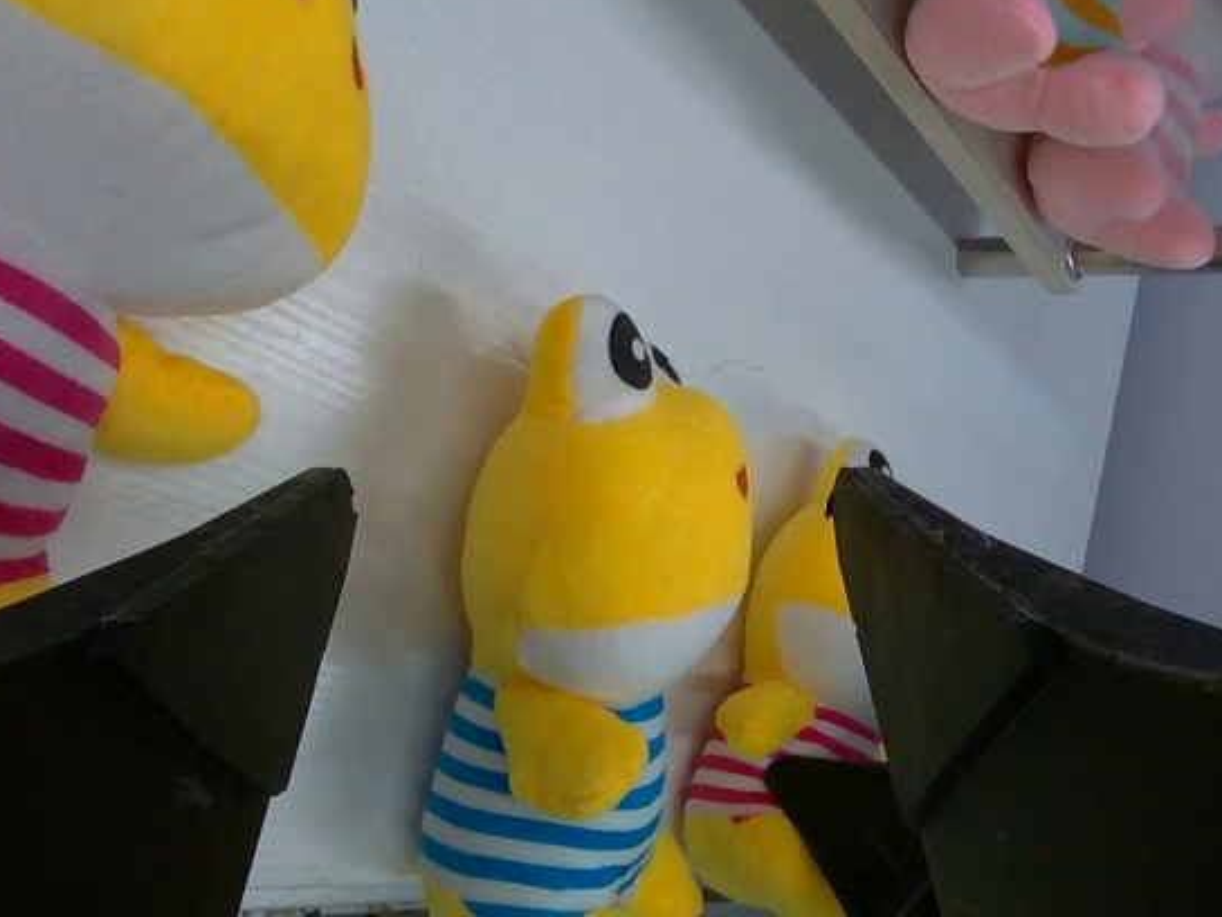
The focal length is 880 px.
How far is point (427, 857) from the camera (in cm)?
26.2
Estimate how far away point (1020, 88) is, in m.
0.319
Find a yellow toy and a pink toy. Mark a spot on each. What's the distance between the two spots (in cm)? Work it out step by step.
Yellow toy: at (607, 533), depth: about 23.4 cm
Pink toy: at (1016, 41), depth: about 29.0 cm
Offset across the image: about 20.5 cm
Depth offset = 29.0 - 23.4 = 5.6 cm
Straight-line distance = sqrt(offset across the image^2 + depth offset^2) = sqrt(20.5^2 + 5.6^2) = 21.3 cm
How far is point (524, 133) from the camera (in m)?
0.297
